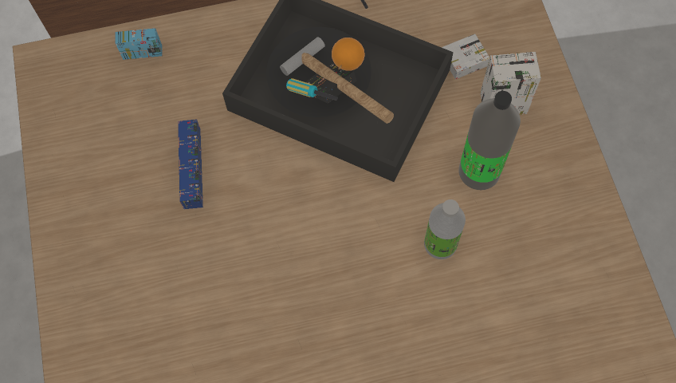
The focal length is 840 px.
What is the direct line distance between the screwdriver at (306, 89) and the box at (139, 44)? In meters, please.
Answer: That's roughly 0.39 m.
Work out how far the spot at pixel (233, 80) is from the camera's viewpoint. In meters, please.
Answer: The spot at pixel (233, 80) sits about 1.79 m away.
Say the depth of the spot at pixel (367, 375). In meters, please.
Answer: Around 1.62 m.
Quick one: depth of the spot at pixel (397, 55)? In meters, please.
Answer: Depth: 1.89 m.
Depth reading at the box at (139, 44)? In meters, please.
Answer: Approximately 1.85 m.
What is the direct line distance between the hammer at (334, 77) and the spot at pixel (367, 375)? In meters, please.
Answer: Roughly 0.62 m in a straight line.
